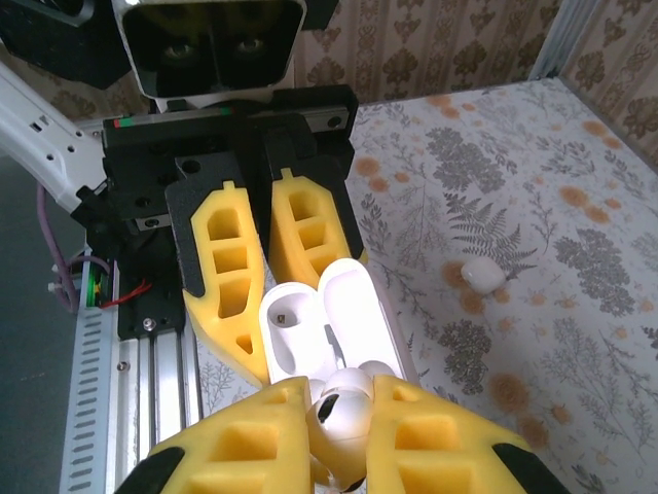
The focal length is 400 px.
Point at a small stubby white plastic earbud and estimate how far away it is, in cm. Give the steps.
Position in the image: (483, 275)
Edge pixels: (471, 259), (495, 289)
Size in the image = √((495 - 471)² + (289 - 259)²) = 38 px
Real size ≈ 4.5 cm
Depth = focal length · real size / size in the image = 400 · 4.5 / 38 = 47.4 cm
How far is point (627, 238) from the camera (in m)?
0.54
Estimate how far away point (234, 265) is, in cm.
13.5
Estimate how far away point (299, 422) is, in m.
0.07
